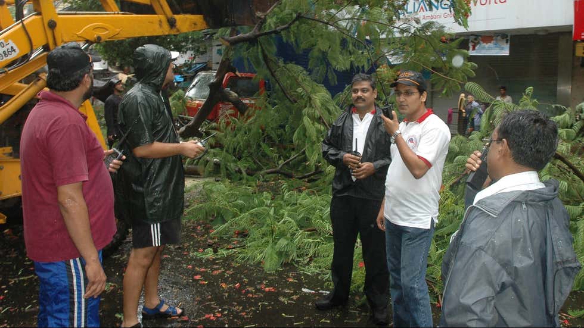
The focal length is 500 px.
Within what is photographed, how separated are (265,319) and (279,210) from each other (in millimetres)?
2410

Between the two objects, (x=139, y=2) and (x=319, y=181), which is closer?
(x=139, y=2)

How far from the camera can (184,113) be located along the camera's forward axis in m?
10.4

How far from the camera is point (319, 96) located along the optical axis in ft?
22.9

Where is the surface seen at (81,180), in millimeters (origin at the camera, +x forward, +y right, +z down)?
(2604, -1093, 87)

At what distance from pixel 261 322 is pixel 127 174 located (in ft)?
5.34

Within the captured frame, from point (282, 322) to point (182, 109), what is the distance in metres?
6.62

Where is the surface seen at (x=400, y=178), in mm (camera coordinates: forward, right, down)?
(3373, 733, 100)

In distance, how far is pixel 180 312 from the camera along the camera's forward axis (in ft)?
13.6

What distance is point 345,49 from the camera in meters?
7.08

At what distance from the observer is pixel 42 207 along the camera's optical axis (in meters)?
2.64

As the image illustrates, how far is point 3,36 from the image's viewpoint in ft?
14.2

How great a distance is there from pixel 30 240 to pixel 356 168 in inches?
90.3

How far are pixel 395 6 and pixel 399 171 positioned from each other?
15.4 ft

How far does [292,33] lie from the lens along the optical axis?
718 cm

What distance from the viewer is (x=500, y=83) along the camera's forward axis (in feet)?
58.1

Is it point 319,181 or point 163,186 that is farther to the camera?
point 319,181

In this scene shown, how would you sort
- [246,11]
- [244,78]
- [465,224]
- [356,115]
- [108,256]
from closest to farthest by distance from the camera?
[465,224], [356,115], [108,256], [246,11], [244,78]

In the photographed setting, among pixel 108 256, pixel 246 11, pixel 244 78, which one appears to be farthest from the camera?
pixel 244 78

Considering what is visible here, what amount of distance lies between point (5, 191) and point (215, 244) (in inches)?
91.9

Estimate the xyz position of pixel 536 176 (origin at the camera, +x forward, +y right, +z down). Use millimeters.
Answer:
(2035, 992, 51)

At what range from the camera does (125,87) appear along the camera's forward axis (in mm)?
8219

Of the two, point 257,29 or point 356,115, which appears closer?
point 356,115
